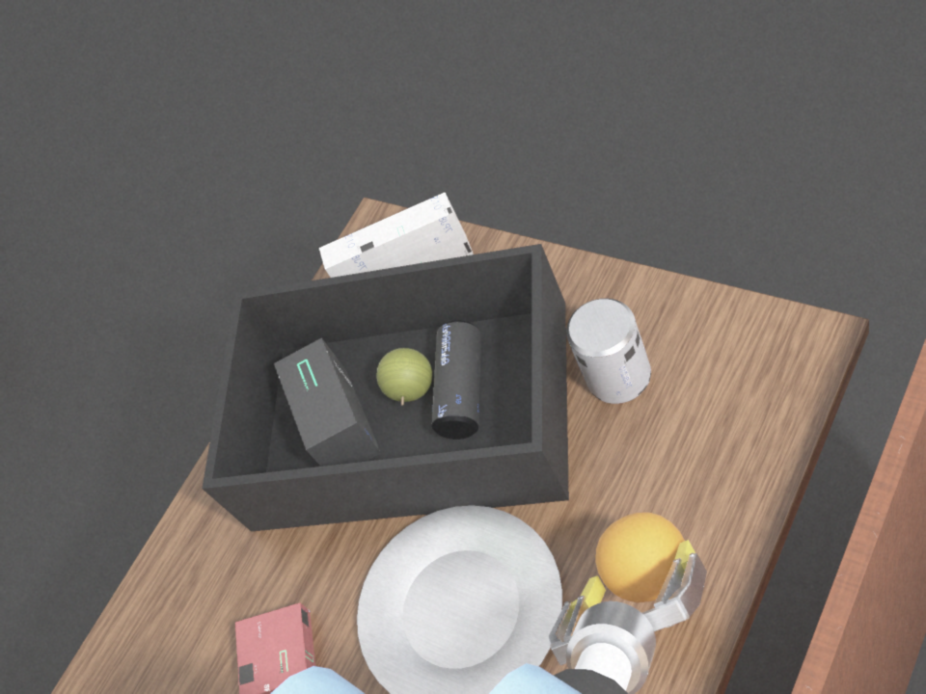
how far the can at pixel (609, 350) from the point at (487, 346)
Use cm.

Around 22cm.

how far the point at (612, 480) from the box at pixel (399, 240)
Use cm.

Around 40cm.

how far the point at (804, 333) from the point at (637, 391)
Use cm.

Around 19cm.

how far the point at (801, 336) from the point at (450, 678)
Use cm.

Around 53cm.

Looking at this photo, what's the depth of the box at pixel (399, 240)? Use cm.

The depth is 140cm.

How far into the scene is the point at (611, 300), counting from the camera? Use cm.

About 122cm from the camera.

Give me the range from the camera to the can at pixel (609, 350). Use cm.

119cm or so.

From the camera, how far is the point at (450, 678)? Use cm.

Around 116cm.

